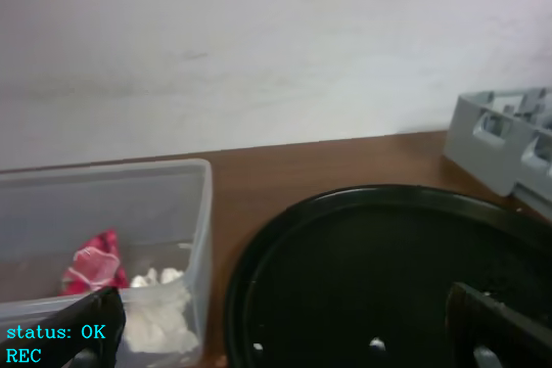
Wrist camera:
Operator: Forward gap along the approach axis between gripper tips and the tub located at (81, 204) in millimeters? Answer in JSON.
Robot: {"result_mm": 240}
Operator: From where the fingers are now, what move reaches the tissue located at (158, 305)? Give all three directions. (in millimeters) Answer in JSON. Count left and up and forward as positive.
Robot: {"left_mm": 83, "up_mm": -95, "forward_mm": 89}
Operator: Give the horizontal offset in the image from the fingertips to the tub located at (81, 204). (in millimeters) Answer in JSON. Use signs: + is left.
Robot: {"left_mm": 222}
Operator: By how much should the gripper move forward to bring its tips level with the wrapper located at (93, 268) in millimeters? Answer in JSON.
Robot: {"result_mm": 189}
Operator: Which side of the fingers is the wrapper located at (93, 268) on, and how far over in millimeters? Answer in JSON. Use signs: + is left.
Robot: {"left_mm": 194}
